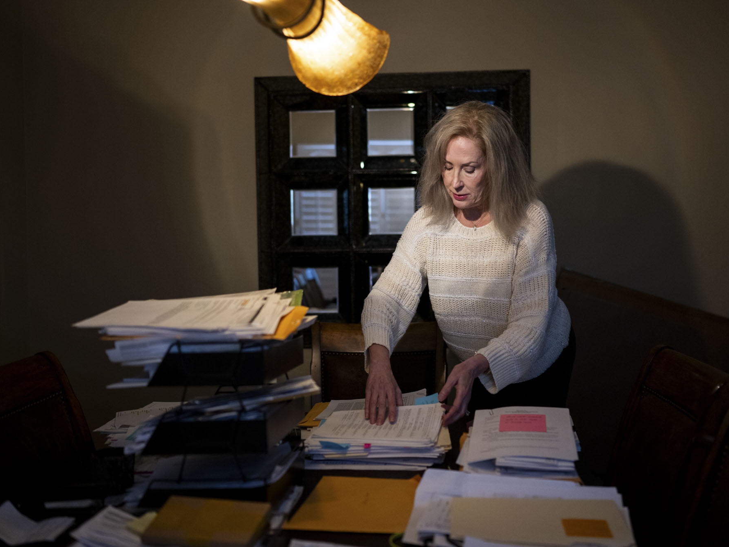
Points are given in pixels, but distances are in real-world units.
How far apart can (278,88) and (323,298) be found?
3.25 feet

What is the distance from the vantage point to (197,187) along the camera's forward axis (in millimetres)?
2763

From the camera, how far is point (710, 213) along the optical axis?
256 cm

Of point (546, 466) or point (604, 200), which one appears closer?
point (546, 466)

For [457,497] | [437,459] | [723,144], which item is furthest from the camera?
[723,144]

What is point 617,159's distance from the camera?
2603 mm

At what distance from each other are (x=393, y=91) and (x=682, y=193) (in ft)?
4.44

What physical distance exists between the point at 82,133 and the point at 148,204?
1.52 ft

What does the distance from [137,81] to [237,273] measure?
3.29ft

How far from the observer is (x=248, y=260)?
2780 mm

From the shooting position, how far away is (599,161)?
2614 millimetres

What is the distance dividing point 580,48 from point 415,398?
1888 mm

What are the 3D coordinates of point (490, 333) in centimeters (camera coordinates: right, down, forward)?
(36, 17, 168)

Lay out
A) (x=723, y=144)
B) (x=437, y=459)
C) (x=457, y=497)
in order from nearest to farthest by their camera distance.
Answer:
(x=457, y=497)
(x=437, y=459)
(x=723, y=144)

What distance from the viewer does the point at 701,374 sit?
1.12 meters

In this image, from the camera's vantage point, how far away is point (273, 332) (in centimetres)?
85

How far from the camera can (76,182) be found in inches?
111

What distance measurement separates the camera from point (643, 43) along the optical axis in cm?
255

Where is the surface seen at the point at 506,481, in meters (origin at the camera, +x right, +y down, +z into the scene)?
(0.23, 0.34, 0.96)

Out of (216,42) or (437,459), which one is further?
(216,42)

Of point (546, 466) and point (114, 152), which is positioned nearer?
point (546, 466)

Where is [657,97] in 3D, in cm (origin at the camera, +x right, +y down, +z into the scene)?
(128, -77, 256)

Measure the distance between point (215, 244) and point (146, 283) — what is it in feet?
1.26
